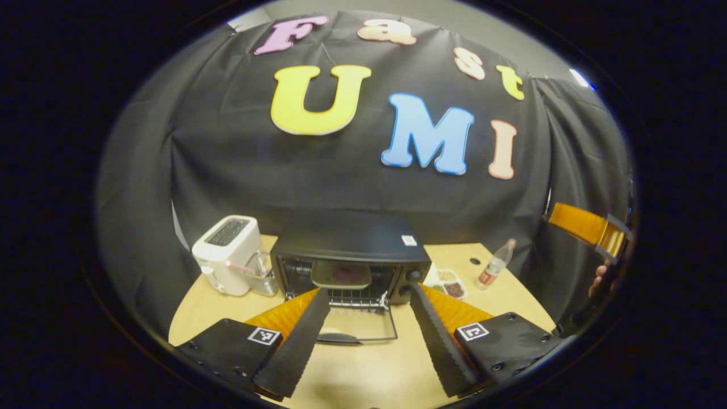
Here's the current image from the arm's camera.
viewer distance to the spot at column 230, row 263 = 32.8cm
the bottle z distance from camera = 44.0cm
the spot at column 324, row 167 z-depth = 60.9cm
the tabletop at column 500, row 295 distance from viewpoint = 42.5cm
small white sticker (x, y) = column 408, row 240
